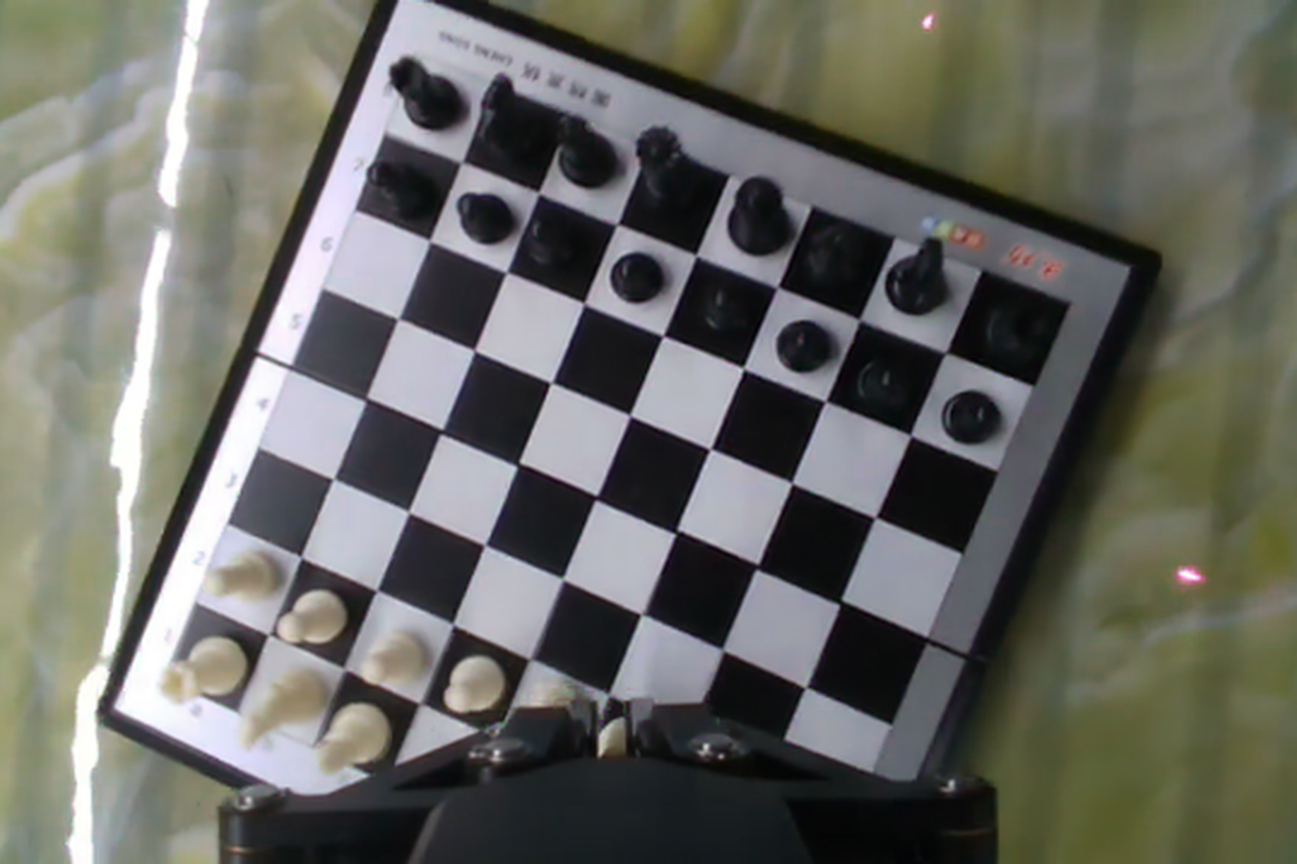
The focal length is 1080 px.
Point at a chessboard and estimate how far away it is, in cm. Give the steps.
Location: (648, 456)
Opposite edges: (247, 339), (995, 640)
Apparent size = √((995 - 247)² + (640 - 339)²) = 806 px
Physical size ≈ 20.8 cm
Distance = focal length × physical size / apparent size = 1080 × 20.8 / 806 = 27.9 cm
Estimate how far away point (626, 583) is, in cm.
27.7
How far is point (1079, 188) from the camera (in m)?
0.281
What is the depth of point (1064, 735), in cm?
27.9
